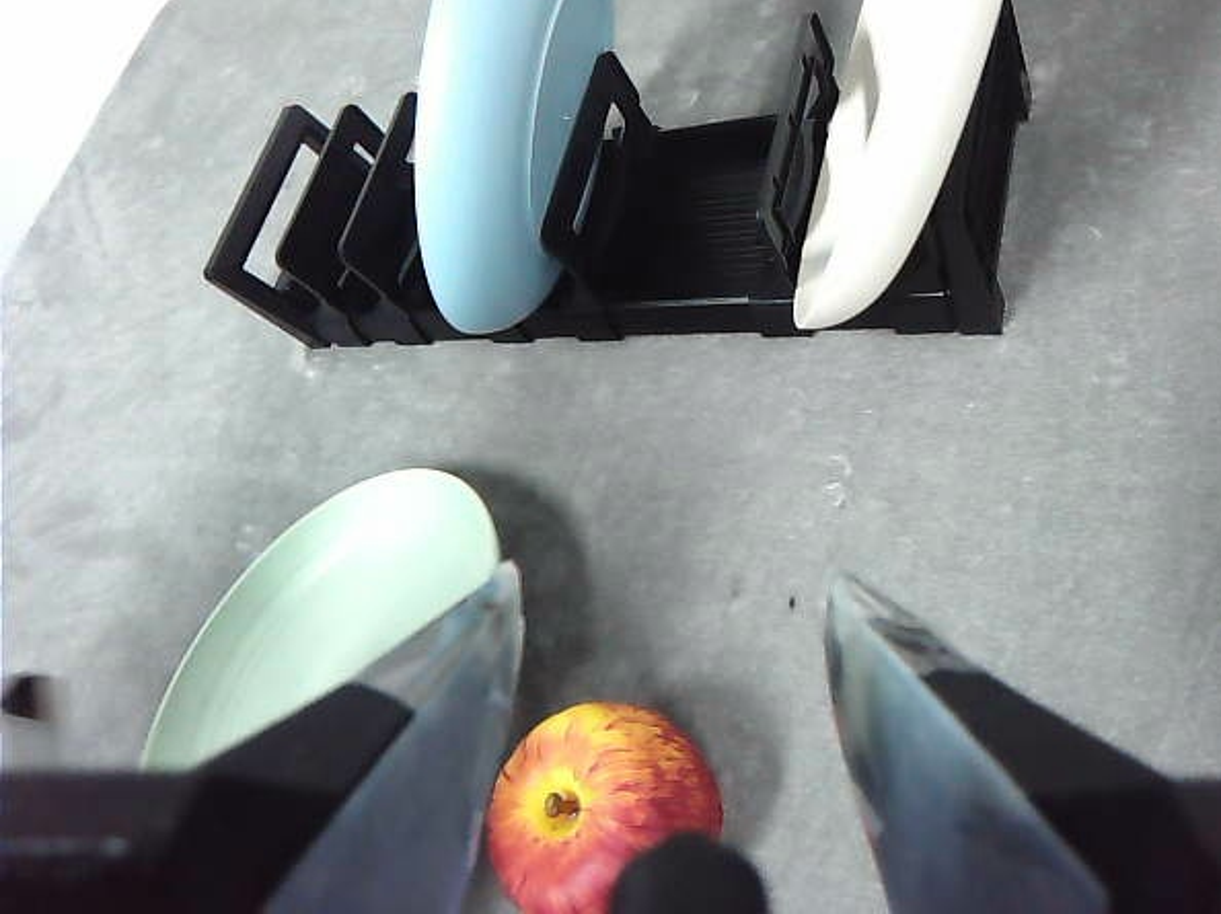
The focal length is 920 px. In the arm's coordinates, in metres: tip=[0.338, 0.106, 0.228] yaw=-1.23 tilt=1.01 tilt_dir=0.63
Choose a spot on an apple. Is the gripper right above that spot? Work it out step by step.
Apple: at (605, 781)
Going straight down, the gripper lands at: (941, 836)
Error right in the picture ≈ -0.090 m
Error up in the picture ≈ 0.012 m
Picture right, in the arm's axes = (cos(yaw), sin(yaw)) = (cos(-1.23), sin(-1.23)) = (0.334, -0.942)
Picture up, in the arm's axes = (-sin(yaw), cos(yaw)) = (0.942, 0.334)
Move = error right × picture right + error up × picture up = -0.090 × (0.334, -0.942) + 0.012 × (0.942, 0.334) = (-0.019, 0.089) m
Target = tip + move = (0.338, 0.106) + (-0.019, 0.089) = (0.319, 0.195) m
Distance to move = √((-0.019)² + 0.089²) = 0.091 m
Lined up (within 0.02 m)? 0.091 ≥ 0.02, so no
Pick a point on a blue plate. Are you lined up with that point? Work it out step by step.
Blue plate: at (519, 35)
Going straight down, the gripper lands at: (941, 836)
Error right in the picture ≈ -0.077 m
Error up in the picture ≈ 0.231 m
Picture right, in the arm's axes = (cos(yaw), sin(yaw)) = (cos(-1.23), sin(-1.23)) = (0.334, -0.942)
Picture up, in the arm's axes = (-sin(yaw), cos(yaw)) = (0.942, 0.334)
Move = error right × picture right + error up × picture up = -0.077 × (0.334, -0.942) + 0.231 × (0.942, 0.334) = (0.192, 0.150) m
Target = tip + move = (0.338, 0.106) + (0.192, 0.150) = (0.530, 0.256) m
Distance to move = √(0.192² + 0.150²) = 0.244 m
Lined up (within 0.02 m)? 0.244 ≥ 0.02, so no
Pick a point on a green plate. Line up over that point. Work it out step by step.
Green plate: at (385, 555)
Going straight down, the gripper lands at: (941, 836)
Error right in the picture ≈ -0.245 m
Error up in the picture ≈ 0.140 m
Picture right, in the arm's axes = (cos(yaw), sin(yaw)) = (cos(-1.23), sin(-1.23)) = (0.334, -0.942)
Picture up, in the arm's axes = (-sin(yaw), cos(yaw)) = (0.942, 0.334)
Move = error right × picture right + error up × picture up = -0.245 × (0.334, -0.942) + 0.140 × (0.942, 0.334) = (0.050, 0.278) m
Target = tip + move = (0.338, 0.106) + (0.050, 0.278) = (0.388, 0.384) m
Distance to move = √(0.050² + 0.278²) = 0.282 m
Lined up before moving (within 0.02 m)? 0.282 ≥ 0.02, so no
